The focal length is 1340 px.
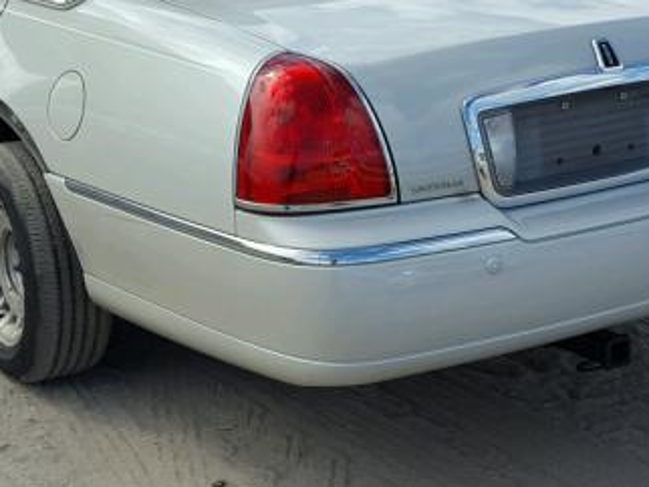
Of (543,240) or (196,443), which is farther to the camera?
(196,443)

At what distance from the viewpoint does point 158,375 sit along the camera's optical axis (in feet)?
13.5

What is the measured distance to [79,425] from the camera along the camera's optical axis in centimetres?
382

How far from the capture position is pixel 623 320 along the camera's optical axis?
327 centimetres

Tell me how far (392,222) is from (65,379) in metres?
1.50

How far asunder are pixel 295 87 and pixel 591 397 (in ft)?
5.00

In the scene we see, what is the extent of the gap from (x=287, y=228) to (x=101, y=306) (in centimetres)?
87

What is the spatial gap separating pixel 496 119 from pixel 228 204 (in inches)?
25.5

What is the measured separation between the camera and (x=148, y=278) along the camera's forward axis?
131 inches

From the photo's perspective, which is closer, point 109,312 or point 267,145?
point 267,145

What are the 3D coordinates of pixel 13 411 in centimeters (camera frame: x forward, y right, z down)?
(390, -90, 48)

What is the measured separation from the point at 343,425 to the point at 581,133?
1124mm

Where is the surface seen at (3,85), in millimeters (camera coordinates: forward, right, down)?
(3799, -917, -451)

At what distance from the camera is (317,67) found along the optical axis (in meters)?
2.99

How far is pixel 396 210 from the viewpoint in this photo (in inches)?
118

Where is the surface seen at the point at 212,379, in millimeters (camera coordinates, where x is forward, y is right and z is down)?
(4112, -340, 412)

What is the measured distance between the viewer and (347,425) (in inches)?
150

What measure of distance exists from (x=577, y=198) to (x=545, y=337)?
348 mm

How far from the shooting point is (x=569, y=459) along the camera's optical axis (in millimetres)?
3604

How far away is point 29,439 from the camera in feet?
12.2
